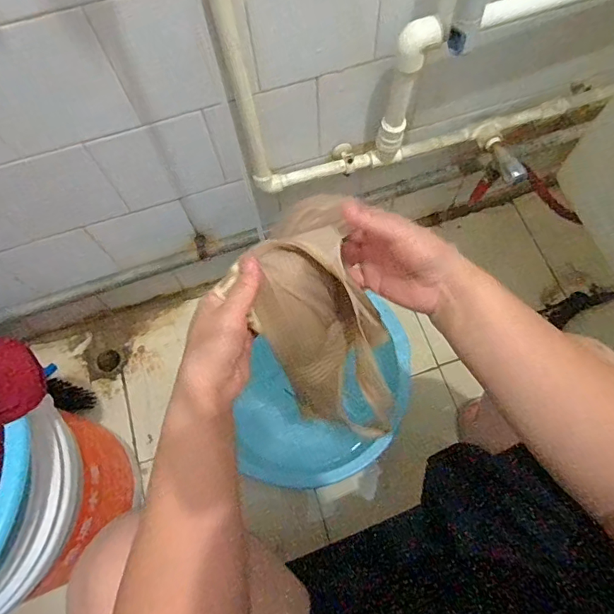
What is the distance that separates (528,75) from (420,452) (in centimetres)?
62.7

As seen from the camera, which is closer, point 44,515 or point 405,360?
point 44,515

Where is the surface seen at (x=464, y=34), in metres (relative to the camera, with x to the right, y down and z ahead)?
(0.167, -0.288, 0.487)

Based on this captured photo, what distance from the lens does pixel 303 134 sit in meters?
0.662

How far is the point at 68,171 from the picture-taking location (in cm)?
60.5

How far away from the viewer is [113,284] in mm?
783

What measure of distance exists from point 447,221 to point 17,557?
93.1 centimetres

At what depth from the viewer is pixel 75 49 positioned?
46.2 centimetres

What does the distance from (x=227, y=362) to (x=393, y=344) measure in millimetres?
439

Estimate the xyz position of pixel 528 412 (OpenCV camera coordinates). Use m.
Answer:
(0.172, 0.083, 0.357)

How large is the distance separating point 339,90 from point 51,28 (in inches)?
13.51

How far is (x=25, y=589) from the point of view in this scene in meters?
0.516

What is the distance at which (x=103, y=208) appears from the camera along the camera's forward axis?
0.682 m

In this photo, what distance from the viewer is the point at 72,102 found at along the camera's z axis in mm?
513

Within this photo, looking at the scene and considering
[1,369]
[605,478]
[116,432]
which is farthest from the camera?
[116,432]

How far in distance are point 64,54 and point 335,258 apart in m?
0.352

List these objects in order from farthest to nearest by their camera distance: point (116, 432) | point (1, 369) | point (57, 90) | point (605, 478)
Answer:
1. point (116, 432)
2. point (57, 90)
3. point (1, 369)
4. point (605, 478)

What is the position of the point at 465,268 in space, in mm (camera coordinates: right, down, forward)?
(132, -32, 381)

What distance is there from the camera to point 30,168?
1.918ft

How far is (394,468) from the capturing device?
82.5 centimetres

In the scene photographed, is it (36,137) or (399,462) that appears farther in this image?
(399,462)

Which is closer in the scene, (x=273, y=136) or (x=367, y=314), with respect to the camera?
(x=367, y=314)

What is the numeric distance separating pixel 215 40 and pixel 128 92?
0.120 meters
